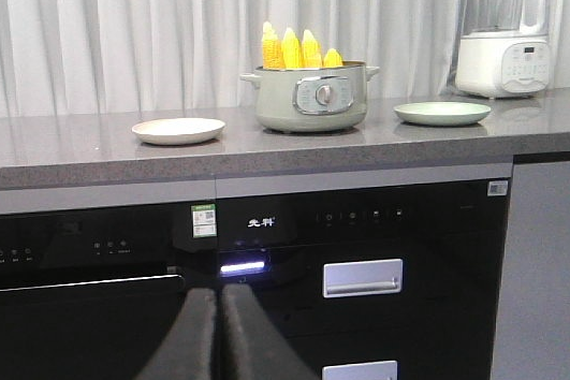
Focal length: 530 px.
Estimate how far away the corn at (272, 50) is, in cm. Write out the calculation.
True span ≈ 9.1 cm
Edges: (271, 24), (274, 67)
Span in pixels = √((274 - 271)² + (67 - 24)²) = 43 px
Distance = focal length · true span / span in pixels = 530 · 9.1 / 43 = 112.2 cm
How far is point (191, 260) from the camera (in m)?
1.03
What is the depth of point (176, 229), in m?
1.01
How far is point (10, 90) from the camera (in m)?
1.54
